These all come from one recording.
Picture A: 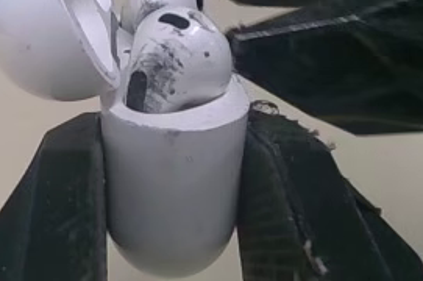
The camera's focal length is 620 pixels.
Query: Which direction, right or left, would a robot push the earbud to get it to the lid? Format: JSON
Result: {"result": "left"}
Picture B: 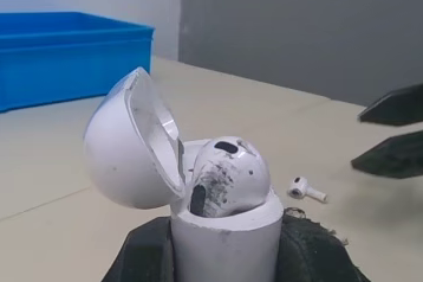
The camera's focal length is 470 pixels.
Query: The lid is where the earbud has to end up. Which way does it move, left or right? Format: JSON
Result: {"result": "left"}
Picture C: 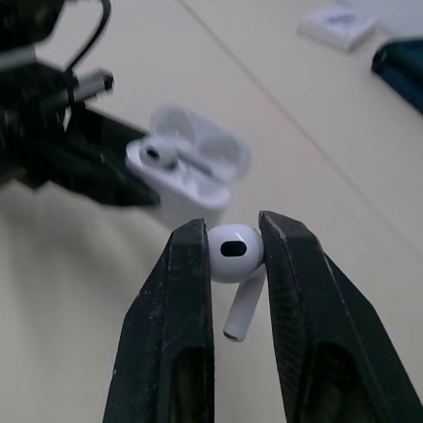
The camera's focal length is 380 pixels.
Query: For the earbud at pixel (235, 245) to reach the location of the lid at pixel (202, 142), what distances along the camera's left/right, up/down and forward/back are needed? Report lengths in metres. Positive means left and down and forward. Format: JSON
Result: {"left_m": 0.008, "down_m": -0.035, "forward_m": 0.082}
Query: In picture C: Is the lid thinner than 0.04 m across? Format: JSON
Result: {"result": true}
